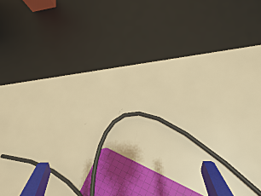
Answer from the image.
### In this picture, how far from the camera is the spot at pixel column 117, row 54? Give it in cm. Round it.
120 centimeters.

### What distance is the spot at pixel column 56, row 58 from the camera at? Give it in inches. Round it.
50 inches.

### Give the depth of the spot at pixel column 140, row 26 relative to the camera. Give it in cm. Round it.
123 centimeters.

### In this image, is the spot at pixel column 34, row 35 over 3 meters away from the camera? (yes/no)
No.

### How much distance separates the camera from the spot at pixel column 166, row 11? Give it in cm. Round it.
123 centimeters.

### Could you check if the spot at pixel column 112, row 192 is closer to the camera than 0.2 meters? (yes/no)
No.

